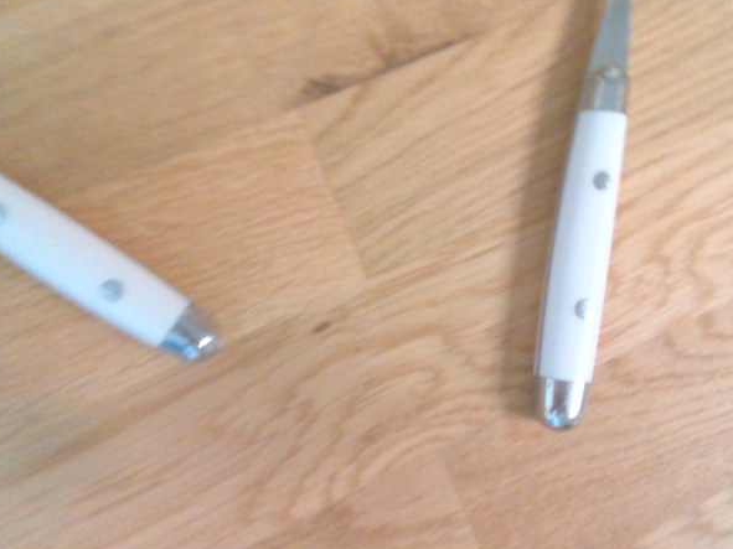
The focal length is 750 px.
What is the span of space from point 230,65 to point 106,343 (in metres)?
0.08

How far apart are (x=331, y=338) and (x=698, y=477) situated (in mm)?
114

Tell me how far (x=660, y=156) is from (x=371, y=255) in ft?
0.29

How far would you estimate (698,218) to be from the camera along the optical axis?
0.22 meters

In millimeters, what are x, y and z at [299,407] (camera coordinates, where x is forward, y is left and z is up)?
(197, 18, -35)

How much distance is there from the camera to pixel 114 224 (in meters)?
0.19

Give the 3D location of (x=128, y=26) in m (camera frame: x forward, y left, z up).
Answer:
(0.187, 0.059, 0.062)

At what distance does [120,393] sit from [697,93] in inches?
7.03

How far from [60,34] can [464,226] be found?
114mm

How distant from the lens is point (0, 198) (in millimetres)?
172

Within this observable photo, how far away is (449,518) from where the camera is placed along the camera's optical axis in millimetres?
206

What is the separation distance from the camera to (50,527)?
0.19 m

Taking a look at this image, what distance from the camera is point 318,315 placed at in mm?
198

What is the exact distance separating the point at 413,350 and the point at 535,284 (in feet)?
0.13

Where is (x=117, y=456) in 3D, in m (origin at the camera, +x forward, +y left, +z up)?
(0.189, 0.062, -0.045)

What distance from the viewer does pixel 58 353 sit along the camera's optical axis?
186 millimetres

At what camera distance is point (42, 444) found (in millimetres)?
185

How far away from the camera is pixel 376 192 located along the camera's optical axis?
200 millimetres
